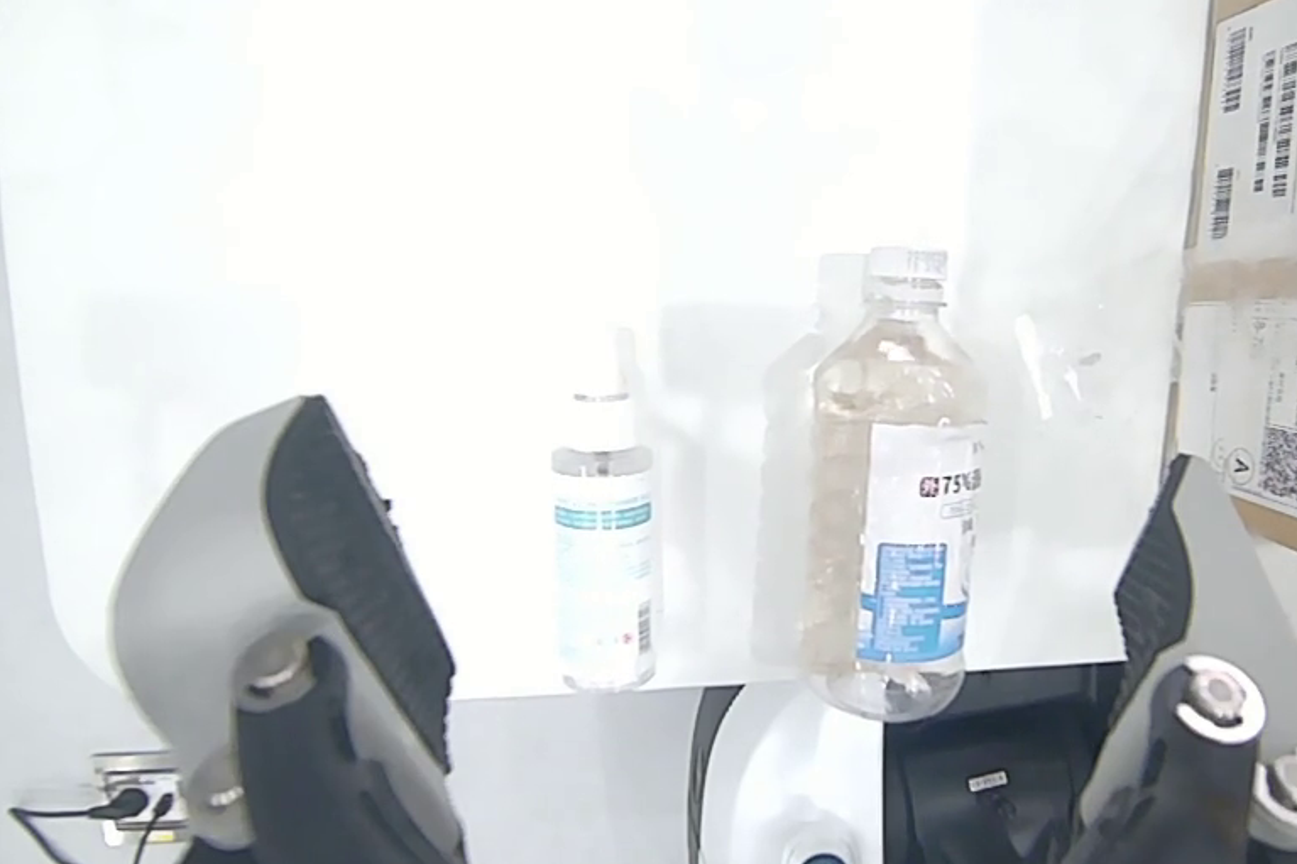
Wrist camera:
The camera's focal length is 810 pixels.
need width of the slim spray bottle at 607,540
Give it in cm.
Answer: 3.8 centimetres
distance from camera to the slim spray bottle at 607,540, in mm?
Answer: 303 millimetres
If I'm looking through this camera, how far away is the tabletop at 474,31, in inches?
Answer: 11.7 inches
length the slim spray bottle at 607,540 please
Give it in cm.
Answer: 11.6 centimetres
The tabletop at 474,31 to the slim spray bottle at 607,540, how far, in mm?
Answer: 196 millimetres
